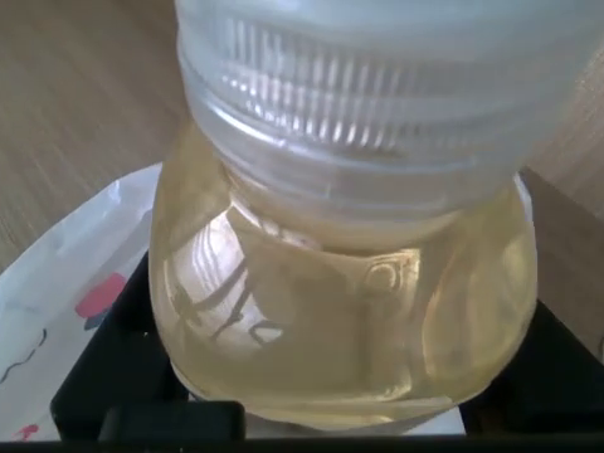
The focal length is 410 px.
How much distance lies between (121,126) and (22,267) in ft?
0.42

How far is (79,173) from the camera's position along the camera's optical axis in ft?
0.81

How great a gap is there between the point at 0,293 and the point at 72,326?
3.3 centimetres

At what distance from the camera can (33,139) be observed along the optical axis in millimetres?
257

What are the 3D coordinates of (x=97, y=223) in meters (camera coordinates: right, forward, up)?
(-0.098, 0.191, 0.002)

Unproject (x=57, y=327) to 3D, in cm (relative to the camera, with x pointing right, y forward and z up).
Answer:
(-11.2, 18.0, -4.6)

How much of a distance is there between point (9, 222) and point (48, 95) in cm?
10.6

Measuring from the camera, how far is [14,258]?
0.701ft

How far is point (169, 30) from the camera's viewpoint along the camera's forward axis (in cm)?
32.8

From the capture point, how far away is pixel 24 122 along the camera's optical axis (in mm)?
263

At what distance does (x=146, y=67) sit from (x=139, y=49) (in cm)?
2.3

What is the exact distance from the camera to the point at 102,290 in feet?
0.63

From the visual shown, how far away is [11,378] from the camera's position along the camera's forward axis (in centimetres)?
17.0

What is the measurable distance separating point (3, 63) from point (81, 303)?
224 mm

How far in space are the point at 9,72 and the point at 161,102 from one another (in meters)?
0.12

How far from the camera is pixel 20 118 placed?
10.40 inches

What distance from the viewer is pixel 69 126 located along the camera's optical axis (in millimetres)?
265

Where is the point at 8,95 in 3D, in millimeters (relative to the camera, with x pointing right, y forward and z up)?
(-208, 274, 93)
